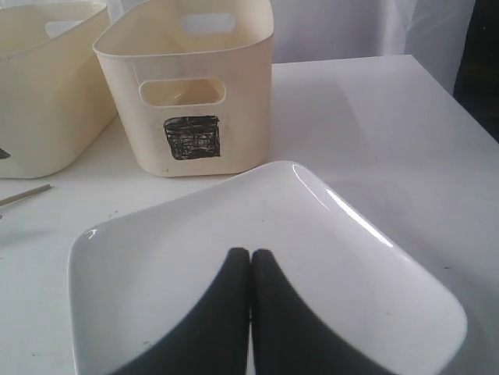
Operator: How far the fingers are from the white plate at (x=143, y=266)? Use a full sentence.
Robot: From the end effector fingertips to the white plate at (x=143, y=266) it is 22.8 centimetres.
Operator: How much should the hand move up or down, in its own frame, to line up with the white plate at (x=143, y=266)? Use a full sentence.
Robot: For the arm to point straight at the white plate at (x=143, y=266), its up/down shift in gripper coordinates is 11.6 centimetres down.
